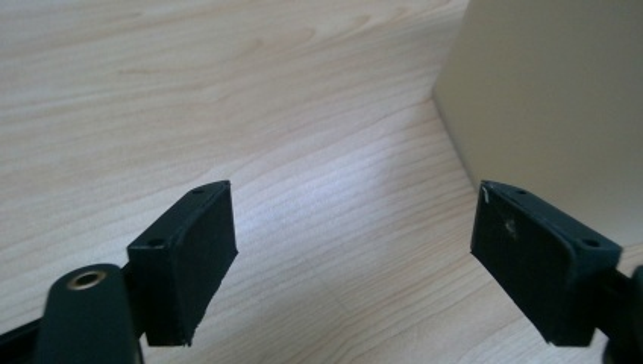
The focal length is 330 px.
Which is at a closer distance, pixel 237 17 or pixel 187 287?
pixel 187 287

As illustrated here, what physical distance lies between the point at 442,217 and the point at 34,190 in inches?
8.66

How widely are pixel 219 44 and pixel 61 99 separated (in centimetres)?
10.5

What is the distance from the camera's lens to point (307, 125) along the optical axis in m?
0.208

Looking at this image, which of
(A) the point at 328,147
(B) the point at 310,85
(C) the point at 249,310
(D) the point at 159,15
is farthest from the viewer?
(D) the point at 159,15

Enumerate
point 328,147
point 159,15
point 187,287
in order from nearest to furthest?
point 187,287 → point 328,147 → point 159,15

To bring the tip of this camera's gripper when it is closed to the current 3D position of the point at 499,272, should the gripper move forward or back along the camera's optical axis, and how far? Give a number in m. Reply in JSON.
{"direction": "back", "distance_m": 0.026}

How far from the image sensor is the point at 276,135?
202 mm

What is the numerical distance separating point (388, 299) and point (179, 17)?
0.807ft

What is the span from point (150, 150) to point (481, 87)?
189 mm

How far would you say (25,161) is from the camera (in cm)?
17.9

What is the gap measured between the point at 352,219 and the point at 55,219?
0.153m

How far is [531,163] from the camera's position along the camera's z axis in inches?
6.15

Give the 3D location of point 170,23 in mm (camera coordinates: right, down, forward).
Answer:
(-113, -119, 244)

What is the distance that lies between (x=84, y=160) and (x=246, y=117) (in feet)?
0.306

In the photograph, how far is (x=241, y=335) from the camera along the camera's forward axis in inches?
5.81

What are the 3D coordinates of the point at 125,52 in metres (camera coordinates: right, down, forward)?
(-0.136, -0.090, 0.225)

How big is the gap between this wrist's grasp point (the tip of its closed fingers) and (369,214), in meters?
0.071

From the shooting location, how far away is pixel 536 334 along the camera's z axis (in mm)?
159

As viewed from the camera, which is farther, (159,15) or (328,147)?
(159,15)

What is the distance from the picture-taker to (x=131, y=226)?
16.7cm

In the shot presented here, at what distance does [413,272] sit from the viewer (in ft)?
0.553

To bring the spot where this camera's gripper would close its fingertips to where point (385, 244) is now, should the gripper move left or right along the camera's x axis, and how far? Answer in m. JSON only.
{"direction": "right", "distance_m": 0.024}

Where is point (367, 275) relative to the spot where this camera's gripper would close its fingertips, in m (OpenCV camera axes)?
(0.013, 0.039, 0.052)

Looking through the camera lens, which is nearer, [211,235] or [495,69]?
[211,235]

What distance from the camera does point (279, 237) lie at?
0.562 feet

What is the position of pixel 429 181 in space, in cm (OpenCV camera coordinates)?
(6.4, -0.1, 19.6)
